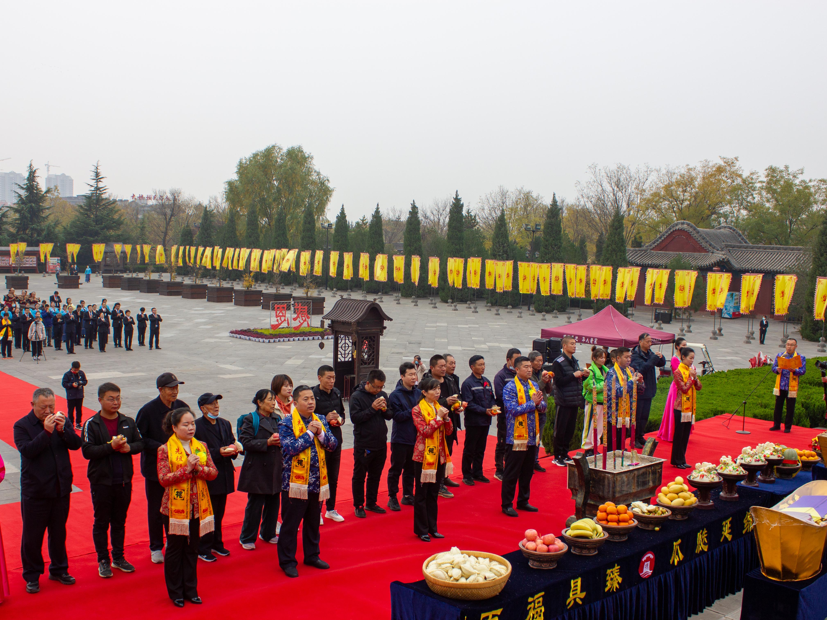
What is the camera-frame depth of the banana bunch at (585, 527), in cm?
459.0
